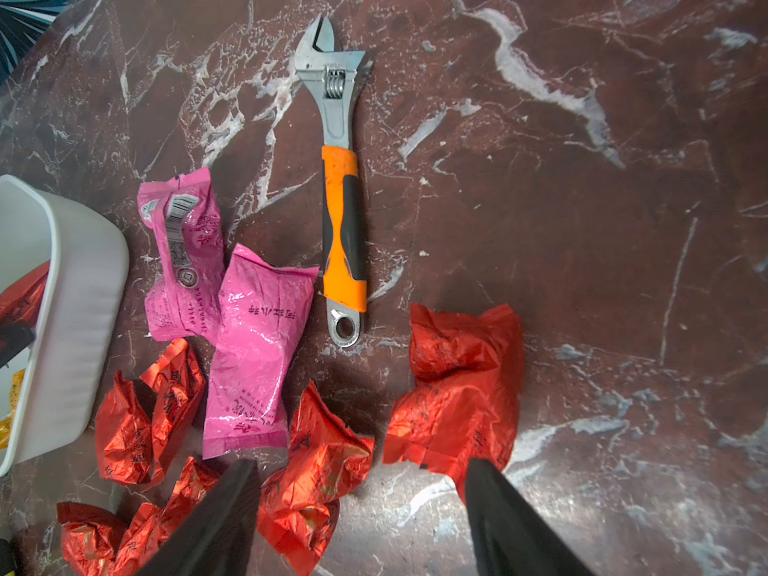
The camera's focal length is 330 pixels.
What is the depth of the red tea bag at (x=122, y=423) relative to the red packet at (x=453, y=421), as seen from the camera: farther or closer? Farther.
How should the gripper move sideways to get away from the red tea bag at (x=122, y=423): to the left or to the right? Right.
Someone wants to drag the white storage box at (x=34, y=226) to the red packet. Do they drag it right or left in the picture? Right.
